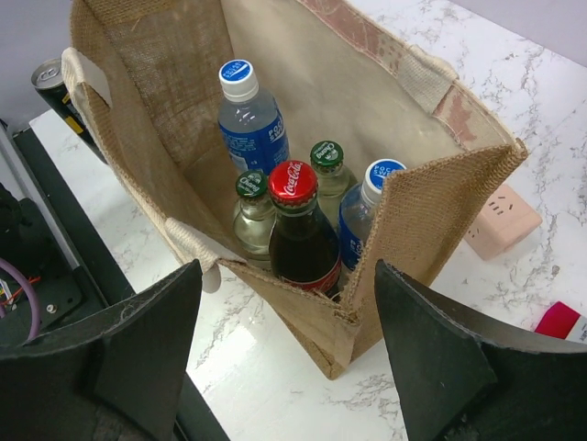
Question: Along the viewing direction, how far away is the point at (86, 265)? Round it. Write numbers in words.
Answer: Forty-six centimetres.

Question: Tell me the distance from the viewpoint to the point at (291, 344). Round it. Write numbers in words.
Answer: Thirty-nine centimetres.

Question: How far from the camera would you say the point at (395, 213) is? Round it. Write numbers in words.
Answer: Twenty-one centimetres.

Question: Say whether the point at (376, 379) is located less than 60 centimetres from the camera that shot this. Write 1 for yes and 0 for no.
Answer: 1

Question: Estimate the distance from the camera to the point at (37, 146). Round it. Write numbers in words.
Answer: Fifty-seven centimetres.

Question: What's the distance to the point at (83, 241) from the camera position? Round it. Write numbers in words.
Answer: Forty-eight centimetres.

